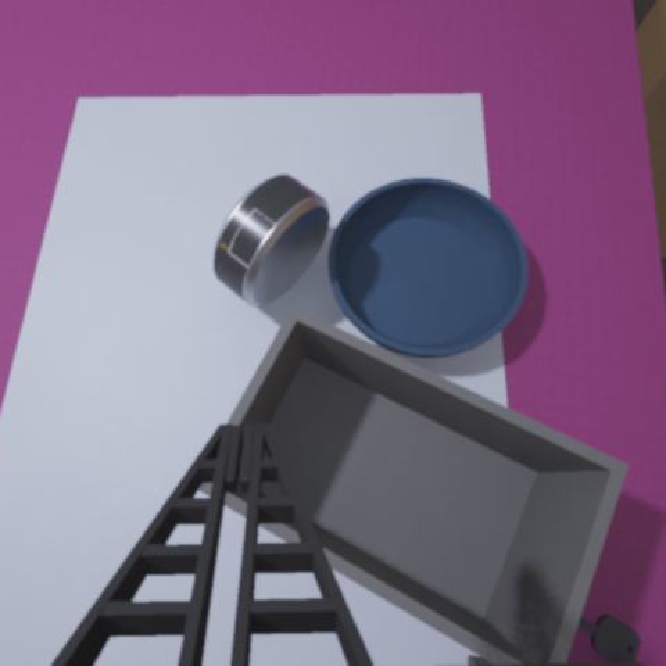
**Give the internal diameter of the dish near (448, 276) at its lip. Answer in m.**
around 0.12 m

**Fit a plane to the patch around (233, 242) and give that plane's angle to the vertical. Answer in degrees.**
around 53 deg

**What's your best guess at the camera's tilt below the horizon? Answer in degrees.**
around 72 deg

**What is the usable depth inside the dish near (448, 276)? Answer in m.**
around 0.03 m

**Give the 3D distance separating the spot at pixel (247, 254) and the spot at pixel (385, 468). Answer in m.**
around 0.16 m

